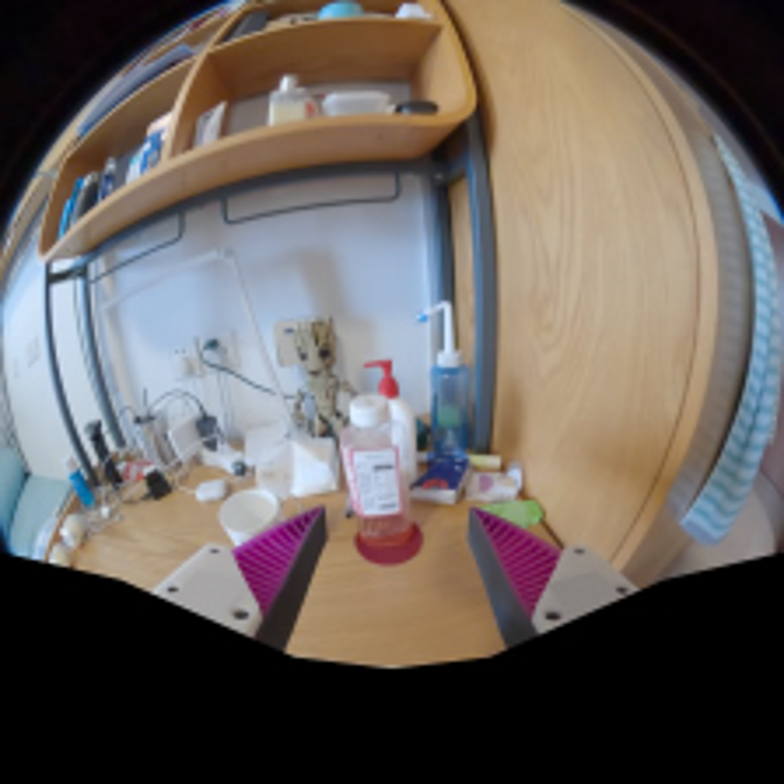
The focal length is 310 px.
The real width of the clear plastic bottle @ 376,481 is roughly five centimetres.
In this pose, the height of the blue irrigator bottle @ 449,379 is seventeen centimetres.
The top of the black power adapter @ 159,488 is five centimetres above the work surface.
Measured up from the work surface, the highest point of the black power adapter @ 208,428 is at nine centimetres.
